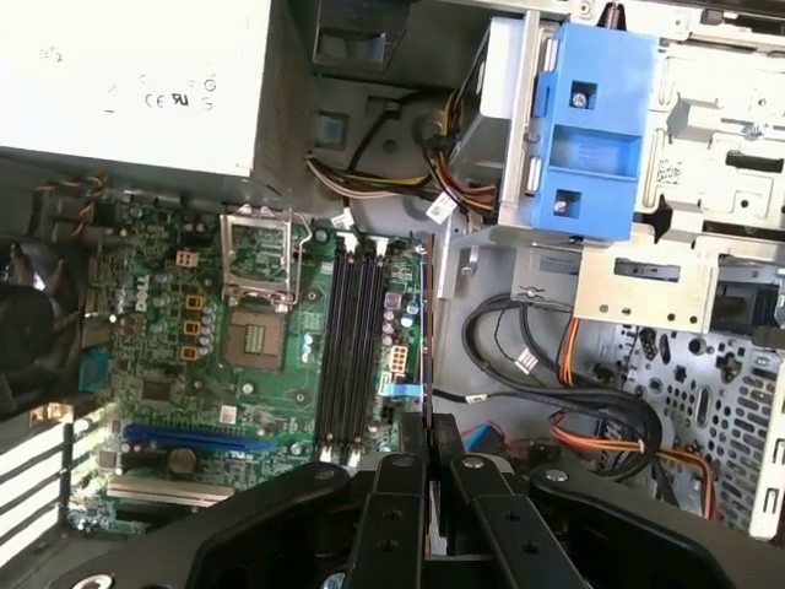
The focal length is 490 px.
the motherboard depth from viewpoint ... 349 mm
the blue drive bracket seen at (590,111) actual length ... 81 mm
the blue drive bracket seen at (590,111) width ... 45 mm
